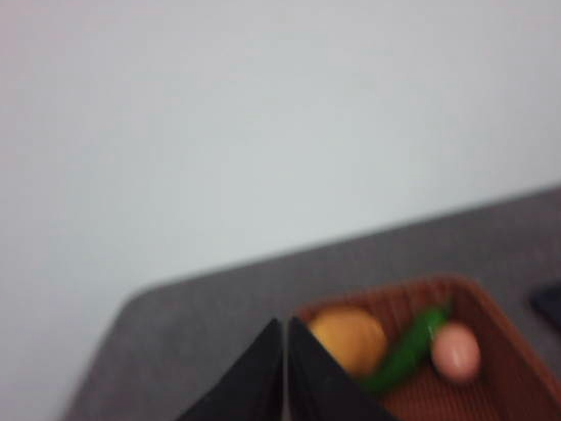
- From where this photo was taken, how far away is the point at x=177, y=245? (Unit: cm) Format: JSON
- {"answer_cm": 75.9}
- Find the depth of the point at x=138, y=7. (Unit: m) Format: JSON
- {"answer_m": 0.651}
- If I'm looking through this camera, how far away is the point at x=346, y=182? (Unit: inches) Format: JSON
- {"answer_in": 29.4}
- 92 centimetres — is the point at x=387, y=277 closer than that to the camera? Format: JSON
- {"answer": true}
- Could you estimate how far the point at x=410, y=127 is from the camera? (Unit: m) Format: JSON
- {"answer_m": 0.729}
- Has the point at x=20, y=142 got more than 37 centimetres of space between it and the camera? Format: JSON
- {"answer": true}
